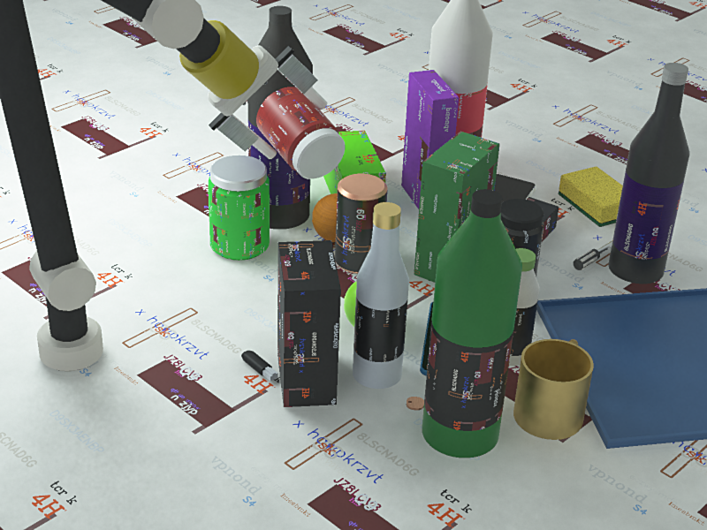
> Given the surface at (500,60) and the jar located at (300,132), return the one farther from the camera.
surface at (500,60)
> Given the bottle located at (471,333) and the box located at (426,125), return the one farther from the camera.
box
> Given the surface at (661,218) and the surface at (572,80), return the one farther from the camera.
surface at (572,80)
